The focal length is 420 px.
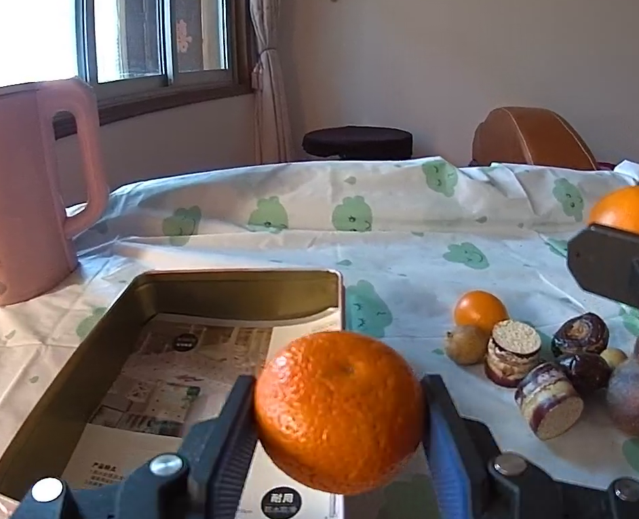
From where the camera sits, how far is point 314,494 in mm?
167

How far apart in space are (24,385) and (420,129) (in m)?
2.505

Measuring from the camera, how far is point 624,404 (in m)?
0.166

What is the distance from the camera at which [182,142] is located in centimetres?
173.1

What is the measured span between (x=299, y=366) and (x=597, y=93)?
275.0 cm

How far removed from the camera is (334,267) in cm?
37.4

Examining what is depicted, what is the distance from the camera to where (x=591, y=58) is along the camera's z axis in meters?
1.902

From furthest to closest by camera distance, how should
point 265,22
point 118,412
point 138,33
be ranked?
point 265,22, point 138,33, point 118,412

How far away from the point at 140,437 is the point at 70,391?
4.6 cm

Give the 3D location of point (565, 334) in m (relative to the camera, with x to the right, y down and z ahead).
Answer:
(0.165, 0.049, 0.240)

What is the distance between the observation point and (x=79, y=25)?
1122mm

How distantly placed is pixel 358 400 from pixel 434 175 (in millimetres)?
428

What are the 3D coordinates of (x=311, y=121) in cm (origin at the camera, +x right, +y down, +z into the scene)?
(-5.6, -88.9, 258.0)

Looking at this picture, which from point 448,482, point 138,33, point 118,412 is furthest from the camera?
point 138,33

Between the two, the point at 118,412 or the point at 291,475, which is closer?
the point at 291,475

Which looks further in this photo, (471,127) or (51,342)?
(471,127)

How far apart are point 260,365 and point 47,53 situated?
4.631 feet

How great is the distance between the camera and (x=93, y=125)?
358 millimetres

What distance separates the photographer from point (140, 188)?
0.469 meters

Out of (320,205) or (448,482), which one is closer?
(448,482)

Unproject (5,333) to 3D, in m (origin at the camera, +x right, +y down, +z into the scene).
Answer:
(-0.280, 0.061, 0.286)

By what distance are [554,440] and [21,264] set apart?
45.8 centimetres

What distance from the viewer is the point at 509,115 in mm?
1416
